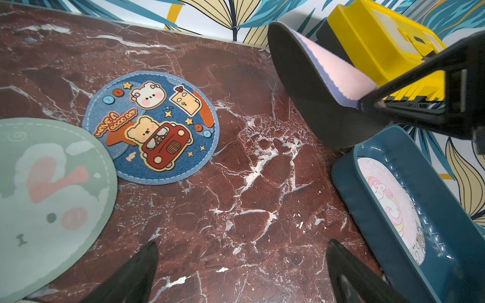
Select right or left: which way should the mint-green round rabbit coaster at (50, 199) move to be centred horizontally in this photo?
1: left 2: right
2: right
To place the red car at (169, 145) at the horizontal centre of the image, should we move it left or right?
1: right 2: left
1: right
